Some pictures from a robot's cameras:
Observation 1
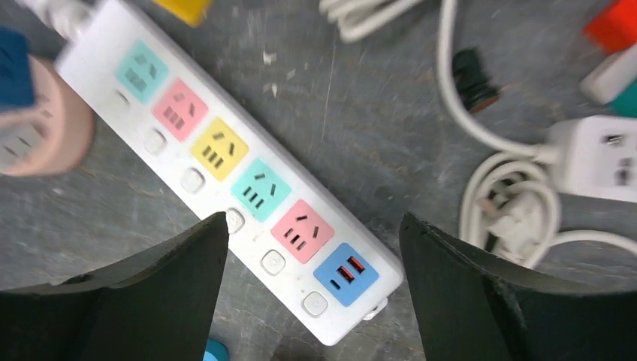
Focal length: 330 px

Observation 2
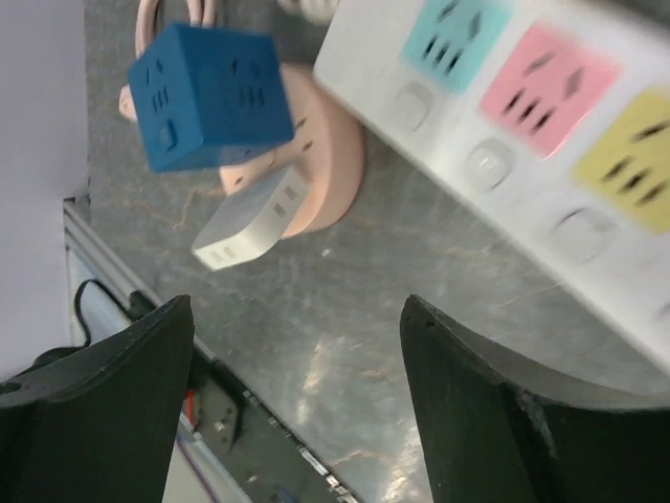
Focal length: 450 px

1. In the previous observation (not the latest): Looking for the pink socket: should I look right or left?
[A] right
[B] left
[B] left
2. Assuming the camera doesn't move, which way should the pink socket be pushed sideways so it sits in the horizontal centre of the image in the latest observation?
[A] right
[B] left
[B] left
